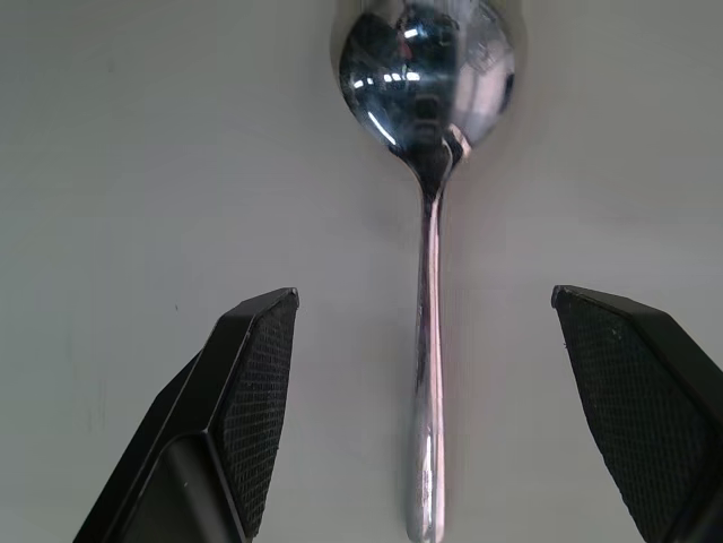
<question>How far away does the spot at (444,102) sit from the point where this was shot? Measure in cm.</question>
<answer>That's 10.4 cm.</answer>
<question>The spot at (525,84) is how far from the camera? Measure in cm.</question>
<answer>11.1 cm or so.</answer>
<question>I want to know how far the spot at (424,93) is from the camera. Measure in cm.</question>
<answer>The depth is 10.3 cm.</answer>
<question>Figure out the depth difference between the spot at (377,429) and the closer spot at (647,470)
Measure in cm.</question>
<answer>6.3 cm, approximately.</answer>
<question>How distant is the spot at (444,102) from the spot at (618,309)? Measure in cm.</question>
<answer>Somewhere around 5.9 cm.</answer>
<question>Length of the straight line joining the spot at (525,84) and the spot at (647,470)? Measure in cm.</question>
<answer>My estimate is 8.9 cm.</answer>
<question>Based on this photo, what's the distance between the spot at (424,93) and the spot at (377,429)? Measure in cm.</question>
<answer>approx 9.3 cm</answer>
